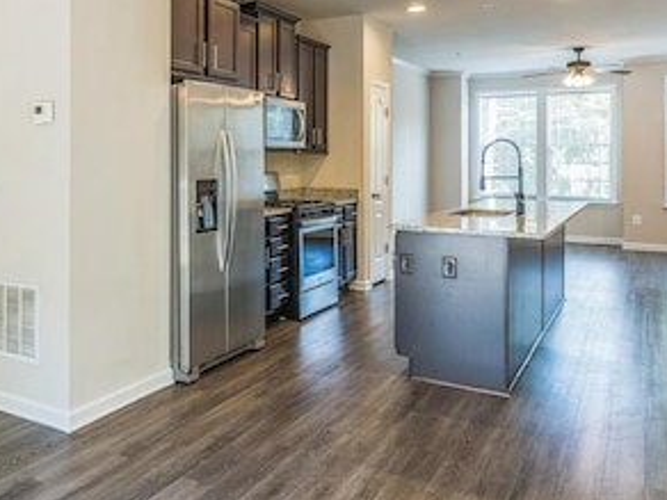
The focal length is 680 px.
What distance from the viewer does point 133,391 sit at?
3723 mm

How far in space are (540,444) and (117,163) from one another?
2475 mm

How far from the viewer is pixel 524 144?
11287 mm

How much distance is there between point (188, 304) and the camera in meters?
3.98

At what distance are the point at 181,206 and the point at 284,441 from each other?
4.60ft

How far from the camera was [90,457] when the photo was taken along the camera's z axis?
3049 mm

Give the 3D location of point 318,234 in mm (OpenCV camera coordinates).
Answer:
(-160, -155, 5991)

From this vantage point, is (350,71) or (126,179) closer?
(126,179)

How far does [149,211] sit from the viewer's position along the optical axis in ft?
12.3

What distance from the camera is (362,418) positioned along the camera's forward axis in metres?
3.74

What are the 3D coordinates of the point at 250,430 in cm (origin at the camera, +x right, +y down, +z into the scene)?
(-44, 88, 347)

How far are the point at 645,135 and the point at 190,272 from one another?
8463mm

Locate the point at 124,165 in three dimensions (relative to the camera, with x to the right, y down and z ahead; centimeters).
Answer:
(-114, -45, 351)

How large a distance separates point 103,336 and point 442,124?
29.1 feet

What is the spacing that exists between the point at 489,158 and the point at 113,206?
8961mm

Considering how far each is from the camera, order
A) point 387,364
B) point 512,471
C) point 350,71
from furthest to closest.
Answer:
point 350,71 → point 387,364 → point 512,471

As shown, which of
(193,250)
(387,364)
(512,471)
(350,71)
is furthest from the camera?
(350,71)

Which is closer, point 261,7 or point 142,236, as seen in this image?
point 142,236

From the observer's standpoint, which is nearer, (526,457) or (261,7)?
(526,457)

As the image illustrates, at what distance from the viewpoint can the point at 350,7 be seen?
627 centimetres

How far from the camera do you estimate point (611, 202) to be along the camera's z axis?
11.0 m

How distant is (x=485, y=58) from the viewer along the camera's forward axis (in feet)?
31.8

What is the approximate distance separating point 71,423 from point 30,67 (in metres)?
1.80
